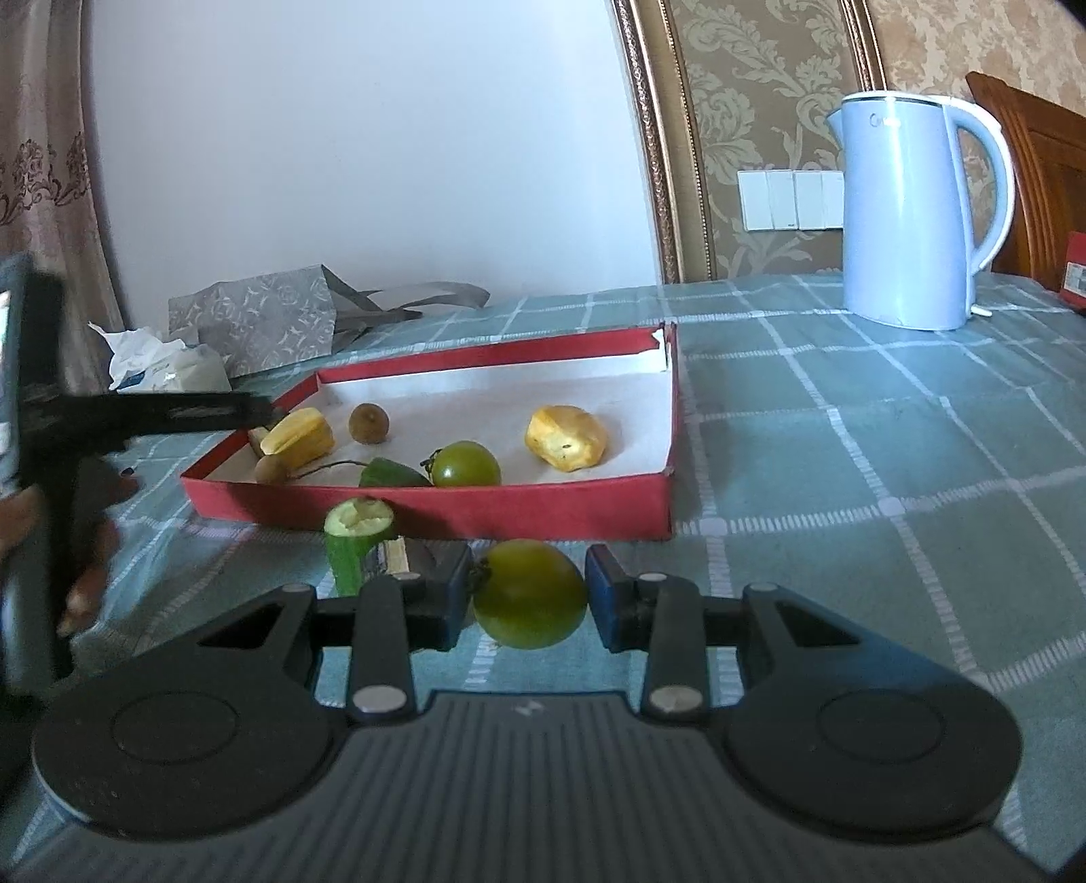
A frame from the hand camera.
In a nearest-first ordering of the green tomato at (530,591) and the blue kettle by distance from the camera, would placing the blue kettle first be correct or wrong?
Wrong.
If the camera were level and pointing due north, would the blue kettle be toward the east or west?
East.
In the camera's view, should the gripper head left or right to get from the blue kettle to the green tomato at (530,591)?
Left.
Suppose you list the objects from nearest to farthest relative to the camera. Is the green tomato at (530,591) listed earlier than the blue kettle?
Yes.
